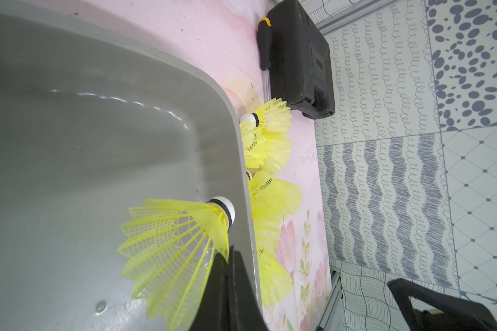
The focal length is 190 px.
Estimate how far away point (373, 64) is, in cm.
52.9
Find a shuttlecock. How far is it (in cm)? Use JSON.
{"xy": [272, 117], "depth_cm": 30.2}
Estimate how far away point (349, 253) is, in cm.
60.4
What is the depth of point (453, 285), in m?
0.458
